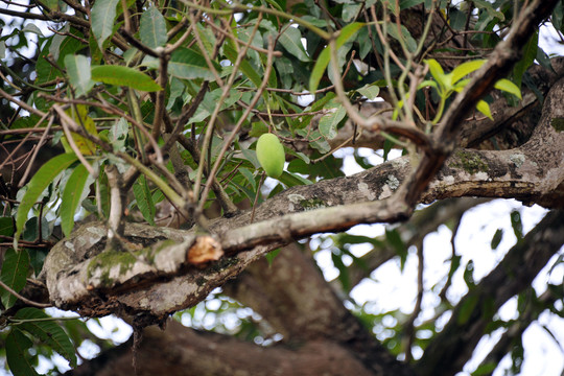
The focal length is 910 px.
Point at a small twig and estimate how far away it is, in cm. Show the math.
Pixel: (239, 124)
Opposite edges: (200, 208), (273, 43)
Size in the image = √((273 - 200)² + (208 - 43)²) = 180 px
Physical size ≈ 32.4 cm
Distance = focal length × physical size / size in the image = 910 × 32.4 / 180 = 163.8 cm
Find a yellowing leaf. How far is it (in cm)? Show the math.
Pixel: (84, 123)
Opposite edges: (79, 104), (84, 155)
Size in the image = √((84 - 79)² + (155 - 104)²) = 51 px
Physical size ≈ 10.0 cm
Distance = focal length × physical size / size in the image = 910 × 10.0 / 51 = 178.4 cm
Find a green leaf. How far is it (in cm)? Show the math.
Pixel: (40, 187)
Opposite edges: (14, 247), (64, 154)
Size in the image = √((64 - 14)² + (247 - 154)²) = 106 px
Physical size ≈ 20.2 cm
Distance = focal length × physical size / size in the image = 910 × 20.2 / 106 = 173.4 cm
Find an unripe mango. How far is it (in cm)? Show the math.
Pixel: (271, 155)
Opposite edges: (265, 134), (277, 178)
Size in the image = √((277 - 265)² + (178 - 134)²) = 46 px
Physical size ≈ 10.0 cm
Distance = focal length × physical size / size in the image = 910 × 10.0 / 46 = 197.8 cm
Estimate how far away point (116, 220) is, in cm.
177.6
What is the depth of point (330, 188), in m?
2.286
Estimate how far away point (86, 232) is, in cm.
215.9
